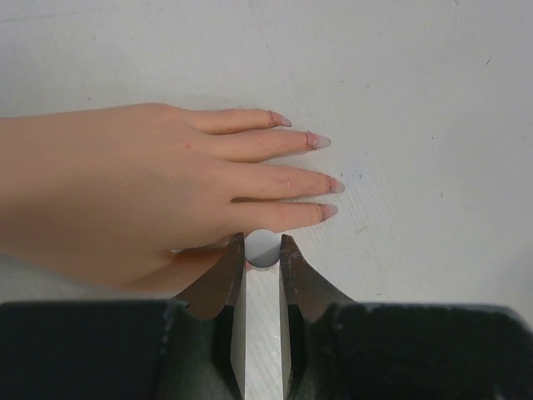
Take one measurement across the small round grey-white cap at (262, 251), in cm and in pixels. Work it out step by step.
Actual size ≈ 1.5 cm
Edge pixels: (262, 230), (262, 267)
Apparent size = 267 − 230 = 37 px
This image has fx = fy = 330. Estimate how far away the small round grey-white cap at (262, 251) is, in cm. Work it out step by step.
Depth = focal length × actual size ÷ apparent size = 330 × 1.5 ÷ 37 = 13.4 cm
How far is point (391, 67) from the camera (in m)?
0.26
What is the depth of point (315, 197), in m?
0.20
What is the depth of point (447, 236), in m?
0.24
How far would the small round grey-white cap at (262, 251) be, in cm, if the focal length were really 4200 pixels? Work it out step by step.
Depth = focal length × actual size ÷ apparent size = 4200 × 1.5 ÷ 37 = 170.3 cm
